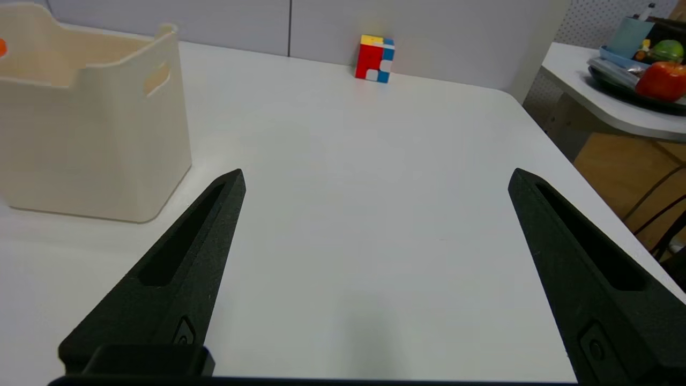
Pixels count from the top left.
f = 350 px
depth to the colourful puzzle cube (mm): 552
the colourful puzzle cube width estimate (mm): 55
